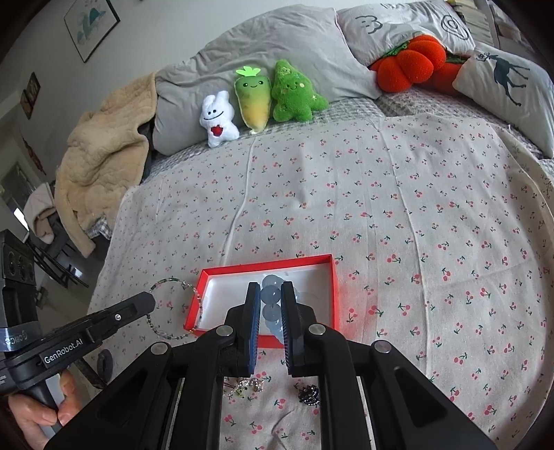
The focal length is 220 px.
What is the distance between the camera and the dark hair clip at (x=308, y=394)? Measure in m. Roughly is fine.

0.17

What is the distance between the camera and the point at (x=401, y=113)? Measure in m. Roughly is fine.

0.47

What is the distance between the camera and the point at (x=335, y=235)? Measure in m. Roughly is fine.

0.30

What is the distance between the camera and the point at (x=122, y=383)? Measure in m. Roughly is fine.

0.04

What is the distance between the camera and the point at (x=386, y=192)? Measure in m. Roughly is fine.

0.33

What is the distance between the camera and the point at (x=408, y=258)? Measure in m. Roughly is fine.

0.24

